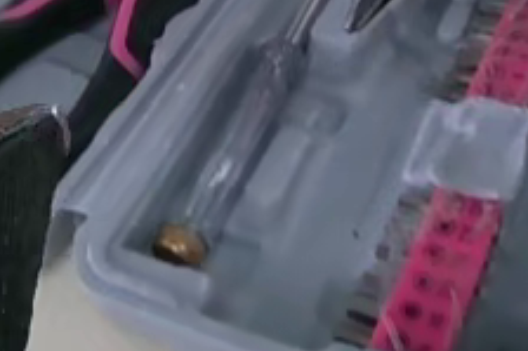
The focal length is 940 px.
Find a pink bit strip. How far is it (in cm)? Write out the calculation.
Pixel: (451, 248)
Edge pixels: (404, 262), (476, 292)
Size in pixels = √((476 - 404)² + (292 - 262)²) = 78 px
Actual size ≈ 1.7 cm
Distance = focal length × actual size / size in pixels = 940 × 1.7 / 78 = 20.5 cm
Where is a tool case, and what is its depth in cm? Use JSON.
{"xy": [378, 135], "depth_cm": 24.3}
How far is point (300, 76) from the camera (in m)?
0.26
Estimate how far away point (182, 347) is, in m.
0.20
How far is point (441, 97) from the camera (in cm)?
24.9
